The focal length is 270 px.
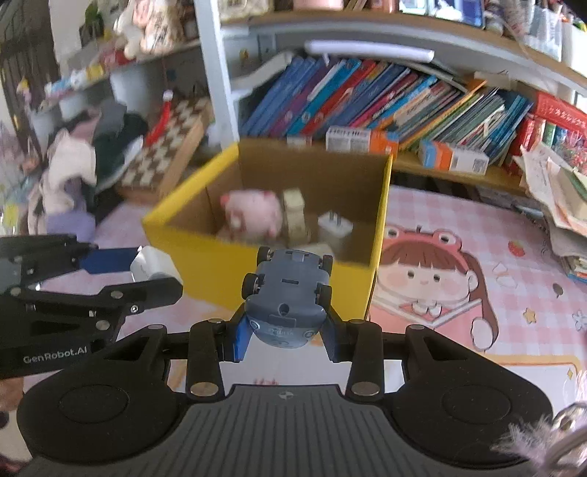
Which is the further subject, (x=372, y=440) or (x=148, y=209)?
(x=148, y=209)

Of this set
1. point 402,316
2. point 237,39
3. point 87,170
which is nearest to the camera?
point 402,316

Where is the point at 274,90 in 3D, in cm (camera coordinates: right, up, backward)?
(-2.1, 33.6, -53.2)

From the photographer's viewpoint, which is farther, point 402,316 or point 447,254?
point 447,254

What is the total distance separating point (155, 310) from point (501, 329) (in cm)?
43.8

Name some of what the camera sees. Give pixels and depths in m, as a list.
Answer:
- grey toy car [288, 290]: 0.115 m

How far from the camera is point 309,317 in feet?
0.352

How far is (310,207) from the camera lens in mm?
432

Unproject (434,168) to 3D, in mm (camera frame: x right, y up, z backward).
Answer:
(291, 145, -457)

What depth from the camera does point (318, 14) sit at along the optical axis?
1.108 feet

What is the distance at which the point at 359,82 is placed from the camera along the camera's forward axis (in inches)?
18.24

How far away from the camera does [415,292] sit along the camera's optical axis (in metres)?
0.307

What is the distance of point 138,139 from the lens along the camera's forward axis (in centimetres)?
59.9

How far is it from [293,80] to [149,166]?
1.156 feet

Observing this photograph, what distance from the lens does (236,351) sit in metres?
0.096

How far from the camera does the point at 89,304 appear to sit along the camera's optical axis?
0.108m

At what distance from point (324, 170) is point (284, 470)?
37.4cm

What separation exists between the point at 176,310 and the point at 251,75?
1.500 feet
